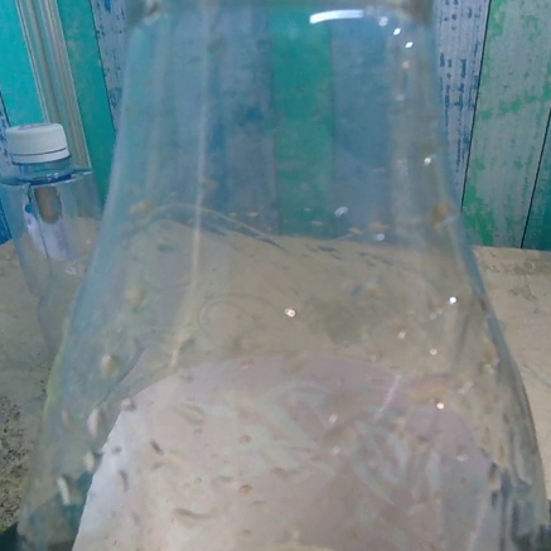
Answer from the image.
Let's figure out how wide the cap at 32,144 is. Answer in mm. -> 22 mm
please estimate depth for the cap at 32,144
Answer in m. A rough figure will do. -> 0.28 m
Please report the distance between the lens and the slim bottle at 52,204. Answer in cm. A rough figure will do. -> 29 cm
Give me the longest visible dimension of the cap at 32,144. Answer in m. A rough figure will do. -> 0.03 m
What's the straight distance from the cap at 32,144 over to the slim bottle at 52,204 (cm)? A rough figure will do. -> 4 cm
